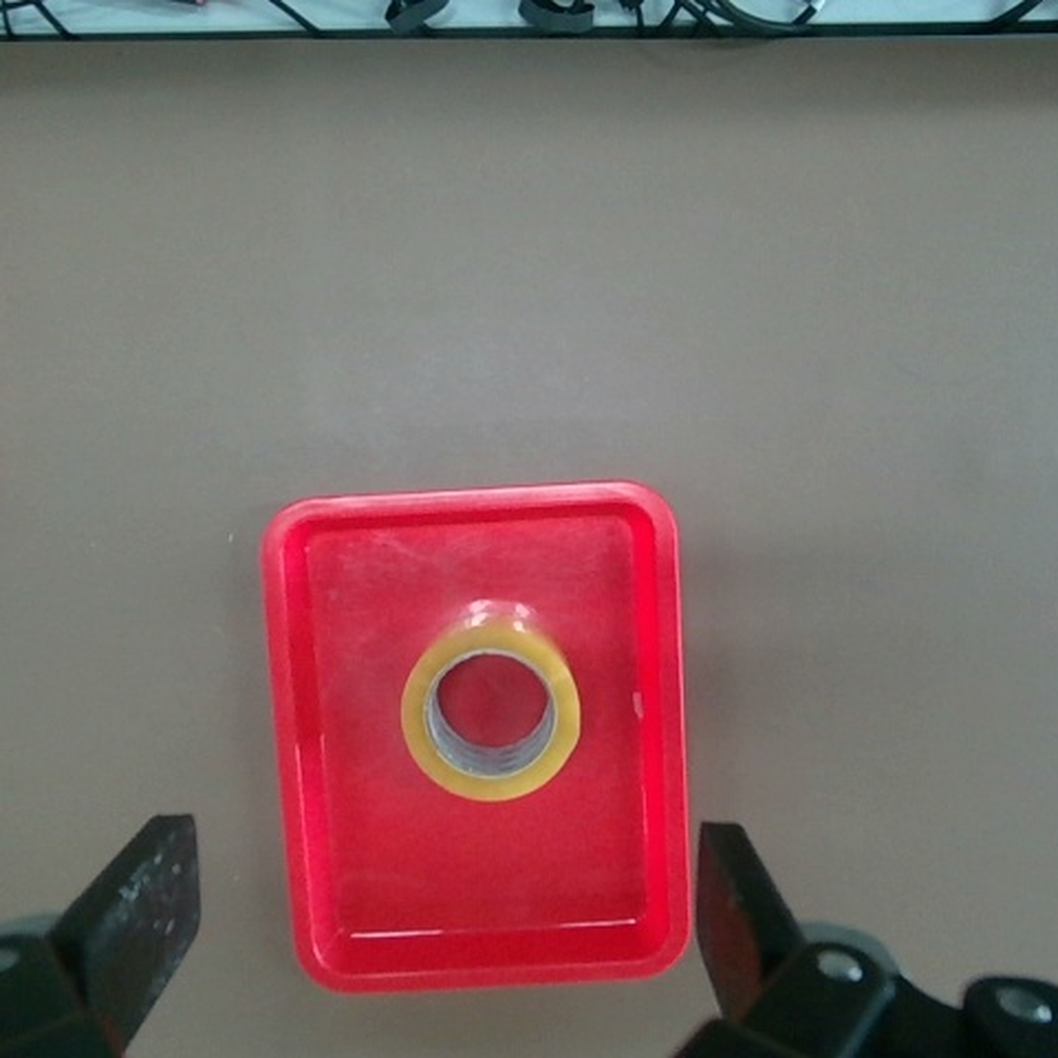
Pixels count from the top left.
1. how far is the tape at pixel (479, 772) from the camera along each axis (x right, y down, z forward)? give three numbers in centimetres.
[-2.1, 15.3, 54.2]
